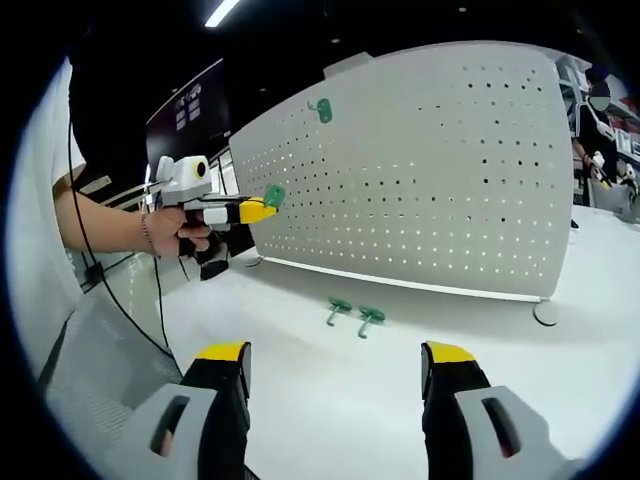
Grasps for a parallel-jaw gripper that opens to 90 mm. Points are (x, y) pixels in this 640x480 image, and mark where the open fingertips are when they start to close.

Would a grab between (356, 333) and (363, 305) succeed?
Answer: Yes

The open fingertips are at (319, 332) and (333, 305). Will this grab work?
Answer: No

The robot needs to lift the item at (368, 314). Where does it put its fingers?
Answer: [[353, 325], [386, 311]]

